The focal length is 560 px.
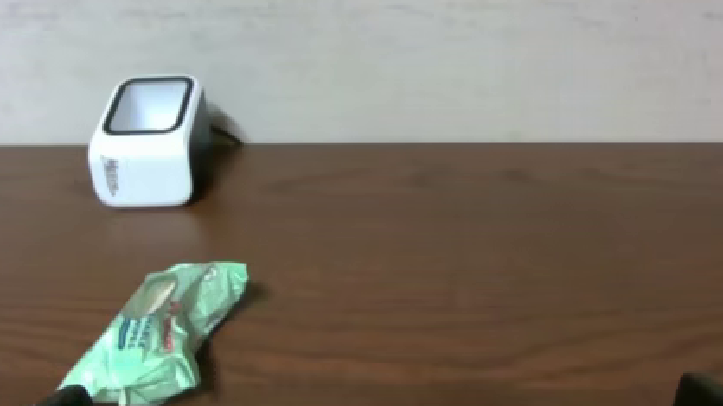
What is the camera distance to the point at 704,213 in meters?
0.470

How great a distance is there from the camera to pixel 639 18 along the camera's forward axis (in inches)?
21.82

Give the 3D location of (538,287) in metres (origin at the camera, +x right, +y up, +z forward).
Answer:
(0.125, -0.060, 0.389)

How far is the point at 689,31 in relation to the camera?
557 mm

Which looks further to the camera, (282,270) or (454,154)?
(454,154)

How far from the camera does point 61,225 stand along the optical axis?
49.6 centimetres

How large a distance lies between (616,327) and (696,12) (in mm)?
371

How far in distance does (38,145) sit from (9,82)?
7.7 centimetres

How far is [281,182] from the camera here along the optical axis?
0.553 meters

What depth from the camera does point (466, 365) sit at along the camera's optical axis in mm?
328

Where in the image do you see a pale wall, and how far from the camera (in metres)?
[519, 7], 0.556 metres

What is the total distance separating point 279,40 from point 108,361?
38.7 cm

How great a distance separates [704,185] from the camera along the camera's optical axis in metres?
0.513

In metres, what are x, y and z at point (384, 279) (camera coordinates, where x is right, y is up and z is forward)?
(0.017, -0.056, 0.407)

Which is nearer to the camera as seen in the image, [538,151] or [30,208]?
[30,208]

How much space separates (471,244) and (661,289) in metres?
0.139

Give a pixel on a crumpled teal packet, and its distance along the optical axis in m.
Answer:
(158, 336), 0.304 m

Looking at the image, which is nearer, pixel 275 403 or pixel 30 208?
pixel 275 403

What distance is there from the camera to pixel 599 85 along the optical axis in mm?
588
